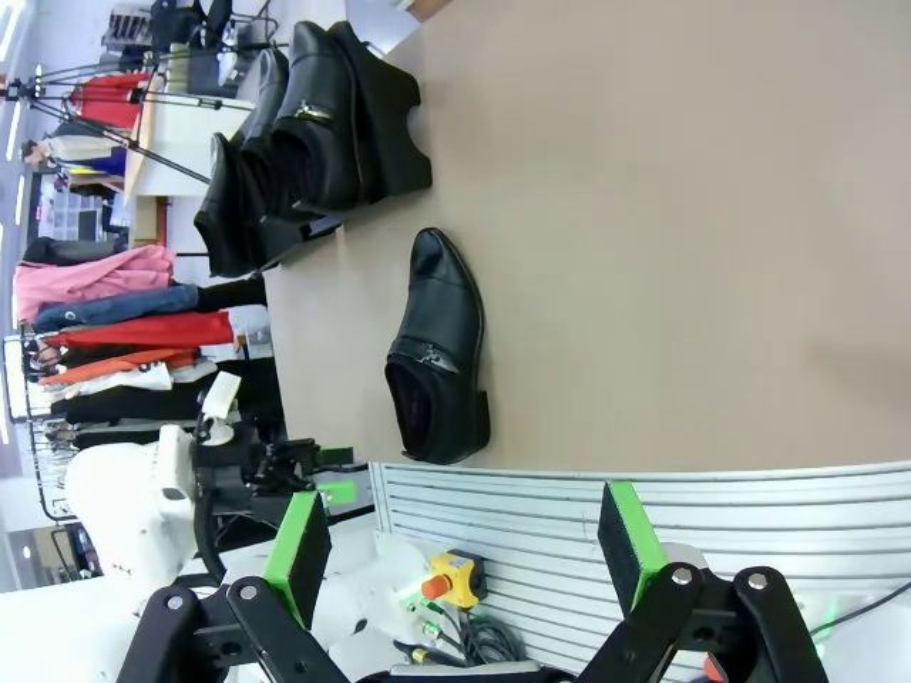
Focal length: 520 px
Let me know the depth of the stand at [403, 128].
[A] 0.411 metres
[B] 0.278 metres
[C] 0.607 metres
[C] 0.607 metres
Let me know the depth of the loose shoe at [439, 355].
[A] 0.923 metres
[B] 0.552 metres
[B] 0.552 metres
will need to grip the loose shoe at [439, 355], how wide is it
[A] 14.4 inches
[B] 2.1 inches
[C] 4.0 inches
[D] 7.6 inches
[C] 4.0 inches
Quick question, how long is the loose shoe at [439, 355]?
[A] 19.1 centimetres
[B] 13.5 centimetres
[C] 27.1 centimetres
[C] 27.1 centimetres
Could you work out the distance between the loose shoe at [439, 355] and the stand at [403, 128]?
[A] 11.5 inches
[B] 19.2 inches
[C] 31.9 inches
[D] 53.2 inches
[A] 11.5 inches
